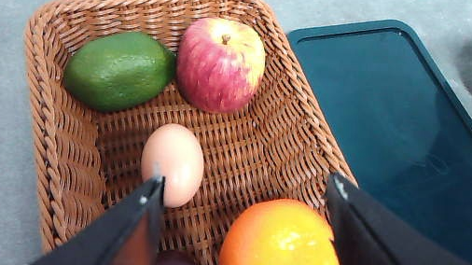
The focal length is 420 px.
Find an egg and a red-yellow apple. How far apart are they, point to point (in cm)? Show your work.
Egg: at (173, 156), depth ≈ 29.0 cm
Red-yellow apple: at (221, 58), depth ≈ 31.3 cm
Gap across the image ≈ 7.5 cm
Depth gap = 31.3 - 29.0 = 2.3 cm
Total distance = √(gap across the image² + depth gap²) = √(7.5² + 2.3²) = 7.8 cm
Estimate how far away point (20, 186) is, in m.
0.307
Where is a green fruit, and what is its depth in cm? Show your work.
Location: (119, 71)
Opposite edges: (65, 86), (174, 55)
Apparent span = √((174 - 65)² + (86 - 55)²) = 113 px
Actual span ≈ 8.4 cm
Distance = focal length × actual span / apparent span = 420 × 8.4 / 113 = 31.2 cm
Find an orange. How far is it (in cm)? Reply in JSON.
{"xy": [279, 262], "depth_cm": 24.7}
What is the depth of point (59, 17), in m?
0.328
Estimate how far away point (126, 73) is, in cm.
31.4
